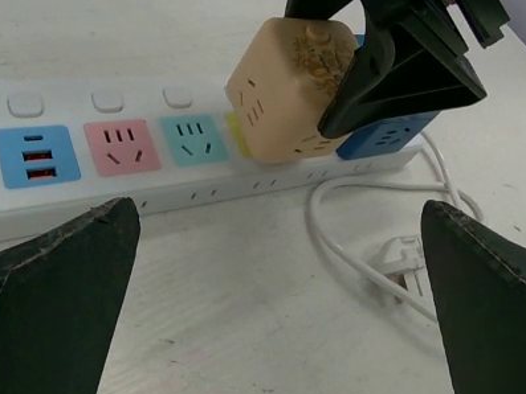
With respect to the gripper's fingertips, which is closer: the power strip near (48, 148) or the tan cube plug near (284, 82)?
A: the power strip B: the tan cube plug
B
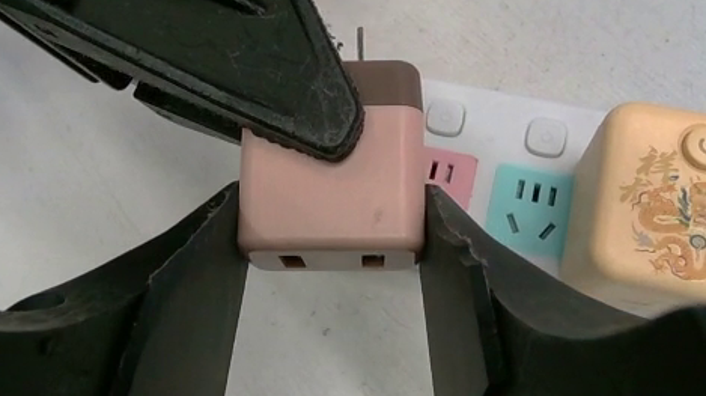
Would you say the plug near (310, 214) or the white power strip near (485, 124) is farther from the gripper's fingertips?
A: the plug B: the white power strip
B
